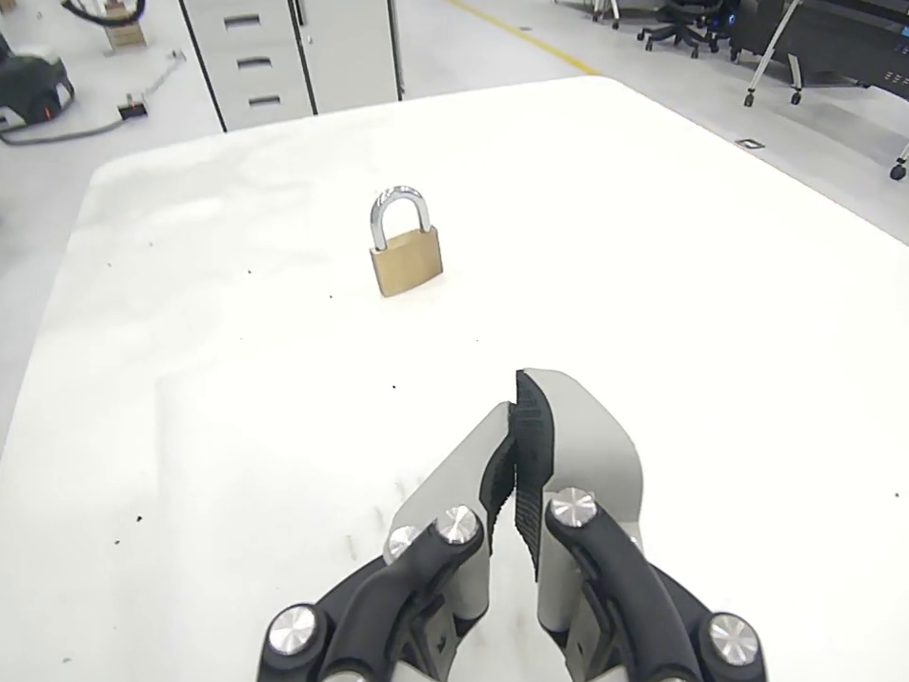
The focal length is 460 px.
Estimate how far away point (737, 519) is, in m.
0.188
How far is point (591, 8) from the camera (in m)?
4.402
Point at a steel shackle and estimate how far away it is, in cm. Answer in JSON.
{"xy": [394, 192], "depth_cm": 25.5}
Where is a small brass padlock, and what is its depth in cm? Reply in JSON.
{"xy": [407, 259], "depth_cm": 28.3}
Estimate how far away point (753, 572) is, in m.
0.173
